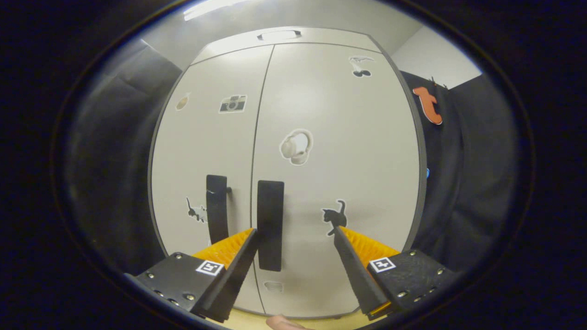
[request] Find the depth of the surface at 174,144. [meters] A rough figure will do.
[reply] The camera is 0.21 m from the surface at 174,144.
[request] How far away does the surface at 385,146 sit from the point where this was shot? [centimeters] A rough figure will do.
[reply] I'd say 20 cm.
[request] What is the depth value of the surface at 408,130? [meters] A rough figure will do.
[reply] Depth: 0.20 m.
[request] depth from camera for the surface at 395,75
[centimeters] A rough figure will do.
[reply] Maybe 21 cm.
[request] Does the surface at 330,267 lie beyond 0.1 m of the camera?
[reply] yes
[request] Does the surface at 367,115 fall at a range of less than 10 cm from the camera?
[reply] no
